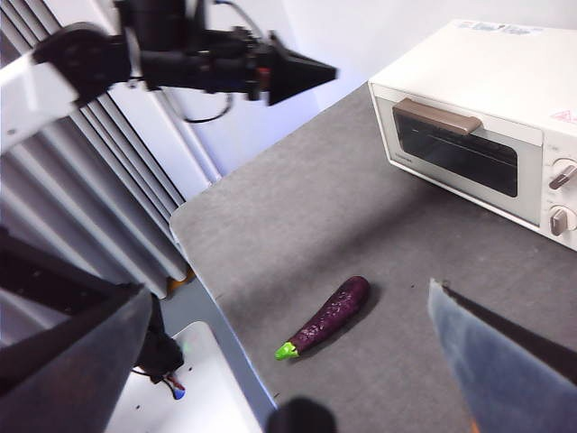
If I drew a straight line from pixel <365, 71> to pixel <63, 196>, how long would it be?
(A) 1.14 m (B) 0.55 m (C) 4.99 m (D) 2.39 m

(A)

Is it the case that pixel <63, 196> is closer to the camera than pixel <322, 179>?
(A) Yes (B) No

(B)

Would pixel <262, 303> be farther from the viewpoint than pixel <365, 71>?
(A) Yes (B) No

(B)

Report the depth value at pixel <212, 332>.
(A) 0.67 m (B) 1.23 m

(A)

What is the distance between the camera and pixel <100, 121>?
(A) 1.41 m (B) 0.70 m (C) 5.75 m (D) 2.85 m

(A)

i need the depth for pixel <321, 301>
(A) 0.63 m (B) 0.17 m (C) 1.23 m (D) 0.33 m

(A)

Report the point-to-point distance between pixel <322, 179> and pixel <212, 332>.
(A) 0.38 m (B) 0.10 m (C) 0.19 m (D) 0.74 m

(A)

